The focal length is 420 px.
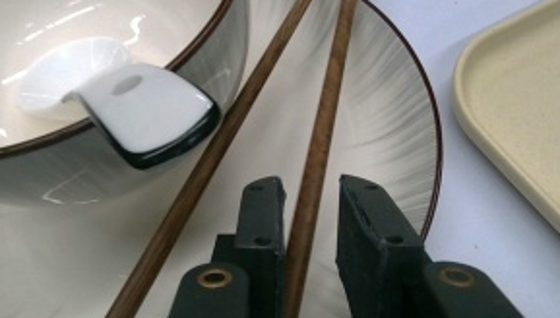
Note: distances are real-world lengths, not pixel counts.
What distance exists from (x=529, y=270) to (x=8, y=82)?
187 mm

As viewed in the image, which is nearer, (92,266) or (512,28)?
(92,266)

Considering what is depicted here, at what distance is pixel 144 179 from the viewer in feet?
0.384

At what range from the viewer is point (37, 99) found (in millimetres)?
147

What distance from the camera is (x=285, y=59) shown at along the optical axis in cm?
17.9

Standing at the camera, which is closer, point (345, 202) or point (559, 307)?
point (345, 202)

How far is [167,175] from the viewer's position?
0.157 m

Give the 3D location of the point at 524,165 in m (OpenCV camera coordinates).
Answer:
(0.088, 0.003, 0.154)

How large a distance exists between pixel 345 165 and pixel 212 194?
0.162 feet

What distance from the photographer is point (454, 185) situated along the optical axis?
0.154 m

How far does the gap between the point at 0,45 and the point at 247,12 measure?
91 mm

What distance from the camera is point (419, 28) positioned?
19.5cm

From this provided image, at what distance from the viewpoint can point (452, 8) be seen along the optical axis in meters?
0.199

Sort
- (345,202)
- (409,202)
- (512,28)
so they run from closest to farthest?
1. (345,202)
2. (409,202)
3. (512,28)

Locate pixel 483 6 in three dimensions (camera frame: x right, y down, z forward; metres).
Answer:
(0.092, -0.069, 0.199)

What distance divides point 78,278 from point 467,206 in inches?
5.43

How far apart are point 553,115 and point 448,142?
40mm

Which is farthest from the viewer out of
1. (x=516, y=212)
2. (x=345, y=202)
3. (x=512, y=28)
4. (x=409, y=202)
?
(x=512, y=28)

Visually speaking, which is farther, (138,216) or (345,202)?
(138,216)

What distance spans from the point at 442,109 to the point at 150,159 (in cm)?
13.8

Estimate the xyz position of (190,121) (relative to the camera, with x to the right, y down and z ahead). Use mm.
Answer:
(-14, -6, 67)

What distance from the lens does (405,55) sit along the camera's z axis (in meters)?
0.149

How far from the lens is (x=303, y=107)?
16.8cm
